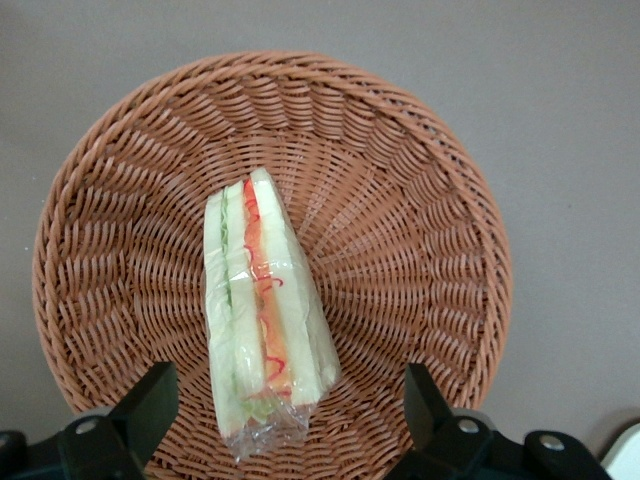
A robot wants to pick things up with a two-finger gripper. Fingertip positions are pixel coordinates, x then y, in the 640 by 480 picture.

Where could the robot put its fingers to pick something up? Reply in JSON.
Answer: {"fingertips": [[182, 357], [347, 312]]}

